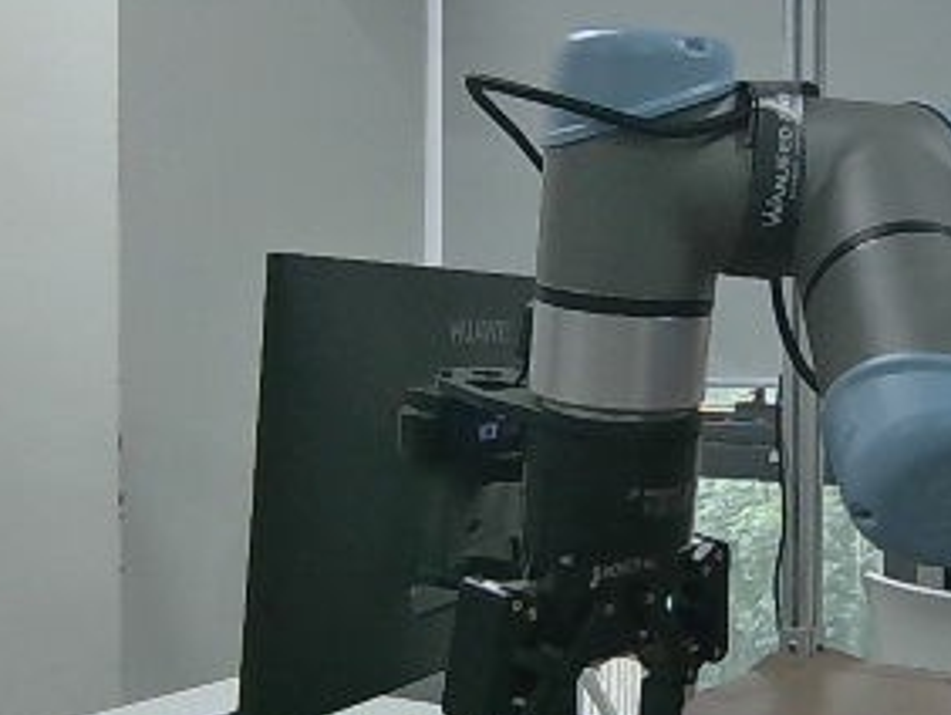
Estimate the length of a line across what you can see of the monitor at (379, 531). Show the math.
True size ≈ 32.0 cm
Opposite edges: (366, 701), (400, 263)
Size in the image = √((400 - 366)² + (701 - 263)²) = 439 px
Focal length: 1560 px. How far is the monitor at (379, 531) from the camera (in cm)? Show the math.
Distance from the camera = focal length × true size / size in the image = 1560 × 32.0 / 439 = 113.7 cm
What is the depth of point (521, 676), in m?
0.619
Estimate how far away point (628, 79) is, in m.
0.587
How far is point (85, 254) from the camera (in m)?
2.370
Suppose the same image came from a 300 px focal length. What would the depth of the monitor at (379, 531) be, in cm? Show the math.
Distance from the camera = focal length × true size / size in the image = 300 × 32.0 / 439 = 21.9 cm
